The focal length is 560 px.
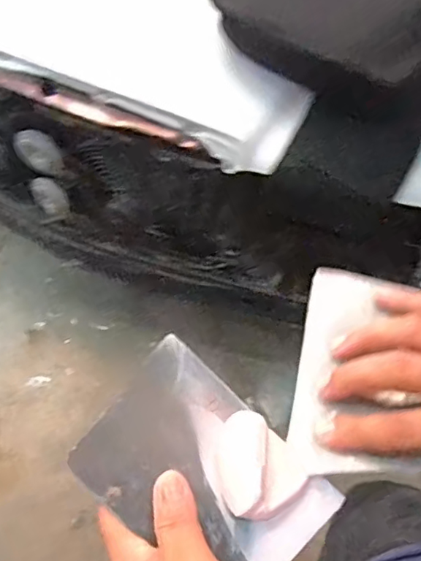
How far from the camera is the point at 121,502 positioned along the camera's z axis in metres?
0.304

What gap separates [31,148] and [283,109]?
1.643 feet

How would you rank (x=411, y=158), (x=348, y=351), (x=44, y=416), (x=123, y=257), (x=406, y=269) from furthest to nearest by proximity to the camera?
(x=44, y=416) → (x=123, y=257) → (x=406, y=269) → (x=411, y=158) → (x=348, y=351)

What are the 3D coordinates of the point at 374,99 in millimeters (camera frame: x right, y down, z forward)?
(259, -283, 914)

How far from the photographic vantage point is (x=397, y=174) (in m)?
0.963

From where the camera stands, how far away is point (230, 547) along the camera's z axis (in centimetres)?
30.6

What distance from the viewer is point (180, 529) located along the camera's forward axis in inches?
11.15

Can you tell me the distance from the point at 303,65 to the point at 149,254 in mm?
525

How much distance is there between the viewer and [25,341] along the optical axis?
1640 mm

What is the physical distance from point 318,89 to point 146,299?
841mm

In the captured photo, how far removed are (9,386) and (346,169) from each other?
1.125 metres

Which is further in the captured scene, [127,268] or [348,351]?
[127,268]

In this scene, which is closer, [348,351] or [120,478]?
[120,478]

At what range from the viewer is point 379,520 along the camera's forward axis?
69.8 centimetres

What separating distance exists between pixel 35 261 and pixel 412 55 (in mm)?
1174

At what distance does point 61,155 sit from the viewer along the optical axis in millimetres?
1121

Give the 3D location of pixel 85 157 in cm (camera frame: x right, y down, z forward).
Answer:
(-24.4, -23.7, 112.0)

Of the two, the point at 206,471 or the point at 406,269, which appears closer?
the point at 206,471

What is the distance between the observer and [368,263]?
1.119 m

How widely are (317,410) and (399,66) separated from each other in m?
0.721

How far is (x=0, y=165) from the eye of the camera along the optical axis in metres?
1.196

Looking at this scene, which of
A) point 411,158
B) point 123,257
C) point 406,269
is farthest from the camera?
point 123,257

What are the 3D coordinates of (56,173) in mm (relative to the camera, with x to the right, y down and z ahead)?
(-307, -211, 1147)
